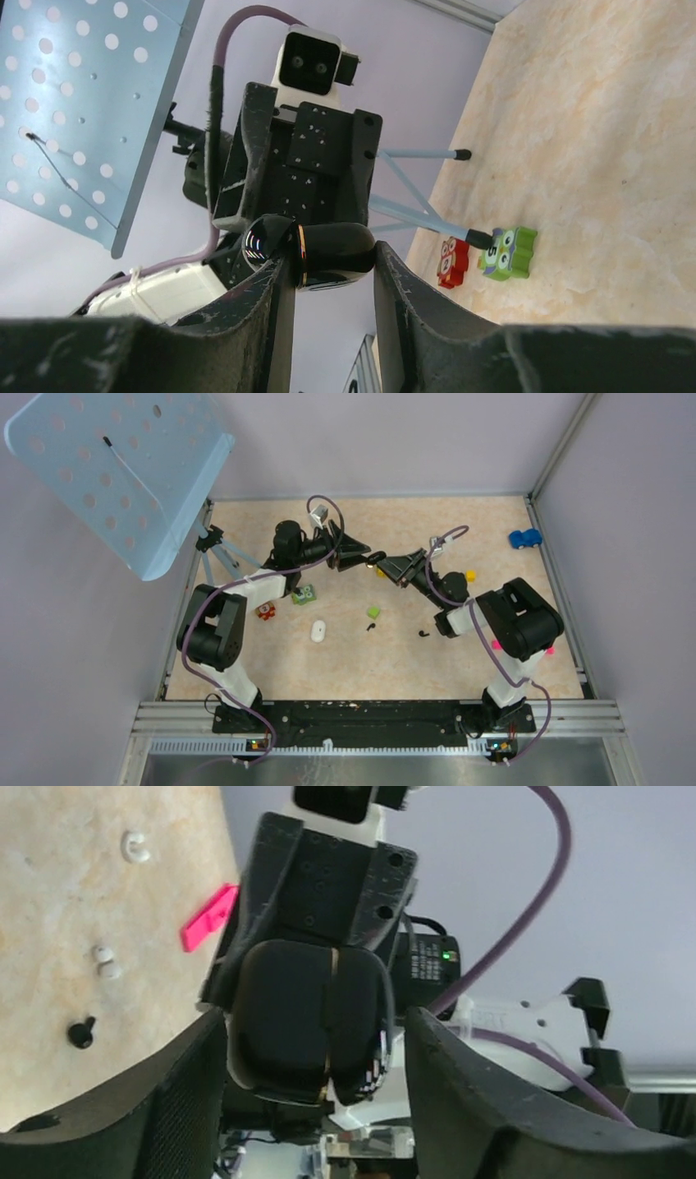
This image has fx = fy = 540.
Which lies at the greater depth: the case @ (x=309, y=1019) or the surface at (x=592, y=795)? surface at (x=592, y=795)
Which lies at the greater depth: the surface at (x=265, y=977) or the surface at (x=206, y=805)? surface at (x=206, y=805)
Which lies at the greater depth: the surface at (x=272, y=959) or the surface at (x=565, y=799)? surface at (x=565, y=799)
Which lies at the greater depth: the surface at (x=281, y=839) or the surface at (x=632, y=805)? surface at (x=632, y=805)
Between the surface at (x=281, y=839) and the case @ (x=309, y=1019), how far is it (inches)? 4.6
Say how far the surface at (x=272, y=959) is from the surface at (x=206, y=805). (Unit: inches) 20.5
